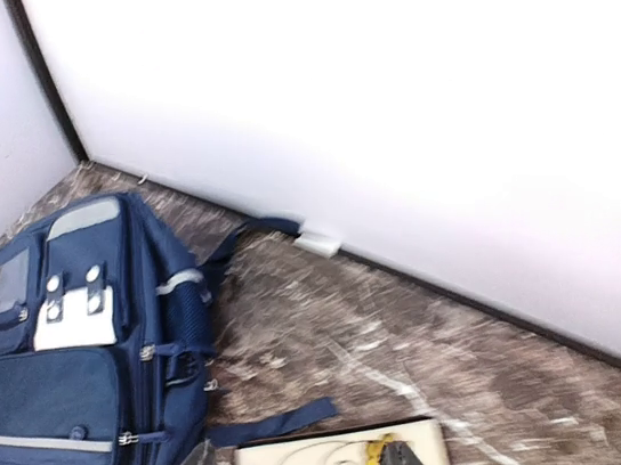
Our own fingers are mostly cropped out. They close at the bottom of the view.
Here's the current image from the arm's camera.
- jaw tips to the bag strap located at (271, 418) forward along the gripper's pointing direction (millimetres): 223
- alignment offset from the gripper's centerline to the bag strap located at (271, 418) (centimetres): left: 3.2; down: 23.0
